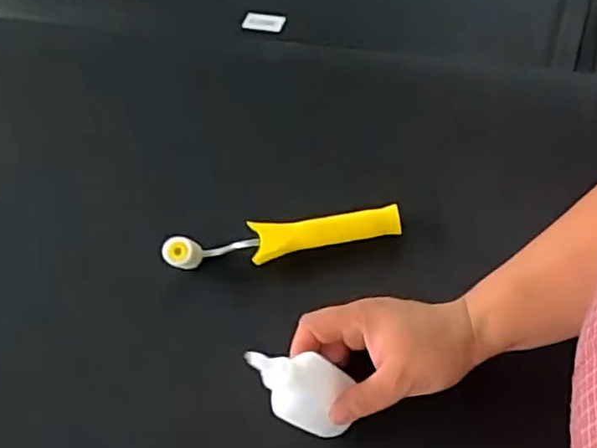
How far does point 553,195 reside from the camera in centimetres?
56.3

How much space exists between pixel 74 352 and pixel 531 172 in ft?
1.41

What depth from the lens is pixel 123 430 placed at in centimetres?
50.1

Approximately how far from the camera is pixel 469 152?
1.957ft

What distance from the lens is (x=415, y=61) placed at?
1.60 m

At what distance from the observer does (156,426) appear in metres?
0.50

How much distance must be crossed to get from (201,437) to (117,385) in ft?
0.28

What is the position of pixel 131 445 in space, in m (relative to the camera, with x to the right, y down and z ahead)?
(-0.120, 0.166, 0.492)

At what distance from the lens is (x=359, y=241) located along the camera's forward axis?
567 mm

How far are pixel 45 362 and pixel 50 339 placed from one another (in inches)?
0.81

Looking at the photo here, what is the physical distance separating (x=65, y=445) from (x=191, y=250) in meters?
0.18

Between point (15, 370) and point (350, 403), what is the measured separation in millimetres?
282

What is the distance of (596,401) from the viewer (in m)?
0.27

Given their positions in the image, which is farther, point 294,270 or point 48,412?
point 294,270

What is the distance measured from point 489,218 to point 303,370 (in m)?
0.26

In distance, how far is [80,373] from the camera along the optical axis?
1.744ft

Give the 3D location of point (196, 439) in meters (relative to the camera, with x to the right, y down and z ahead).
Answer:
(-0.074, 0.163, 0.486)

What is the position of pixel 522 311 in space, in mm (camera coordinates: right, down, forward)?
(153, 60, 400)

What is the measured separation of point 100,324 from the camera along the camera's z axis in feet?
1.82
